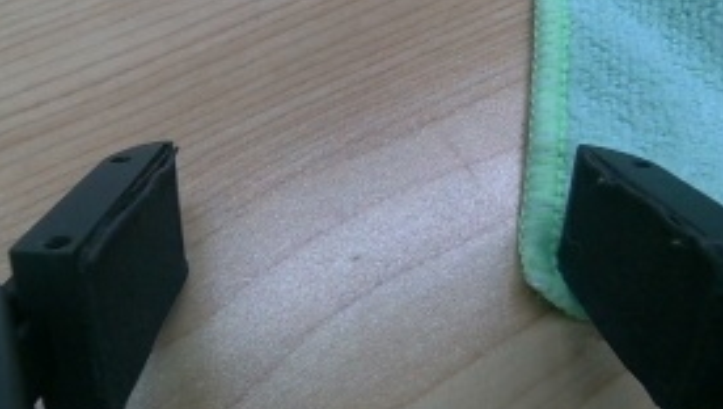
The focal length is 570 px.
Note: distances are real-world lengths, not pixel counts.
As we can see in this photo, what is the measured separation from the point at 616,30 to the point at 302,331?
9.8cm

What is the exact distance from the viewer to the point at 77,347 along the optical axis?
2.56 inches

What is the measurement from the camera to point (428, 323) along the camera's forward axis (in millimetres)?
103

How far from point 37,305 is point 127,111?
62 millimetres

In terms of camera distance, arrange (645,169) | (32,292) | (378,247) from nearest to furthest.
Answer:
(32,292), (645,169), (378,247)

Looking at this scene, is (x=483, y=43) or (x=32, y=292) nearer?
(x=32, y=292)

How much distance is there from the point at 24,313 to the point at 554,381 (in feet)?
0.273

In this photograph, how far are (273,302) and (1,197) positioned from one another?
57 mm

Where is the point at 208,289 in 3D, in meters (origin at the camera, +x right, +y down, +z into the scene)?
(-0.028, 0.015, 0.103)

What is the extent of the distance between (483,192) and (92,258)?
2.95 inches

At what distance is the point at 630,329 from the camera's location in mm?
82

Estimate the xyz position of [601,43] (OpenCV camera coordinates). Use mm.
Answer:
(54, -36, 129)

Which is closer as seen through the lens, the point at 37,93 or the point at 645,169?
the point at 645,169

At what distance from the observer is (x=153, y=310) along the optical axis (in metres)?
0.081

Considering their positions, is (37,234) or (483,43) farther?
(483,43)

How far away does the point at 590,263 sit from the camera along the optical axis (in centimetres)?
8.9

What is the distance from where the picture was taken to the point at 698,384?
7.2cm

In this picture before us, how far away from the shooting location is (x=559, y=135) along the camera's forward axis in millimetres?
118

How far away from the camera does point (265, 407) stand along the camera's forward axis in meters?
0.096

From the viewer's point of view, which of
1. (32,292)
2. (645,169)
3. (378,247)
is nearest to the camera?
(32,292)

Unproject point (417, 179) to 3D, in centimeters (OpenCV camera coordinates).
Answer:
(1.1, -0.5, 11.4)

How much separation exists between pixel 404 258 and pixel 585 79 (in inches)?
2.28

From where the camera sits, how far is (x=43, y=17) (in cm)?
12.4
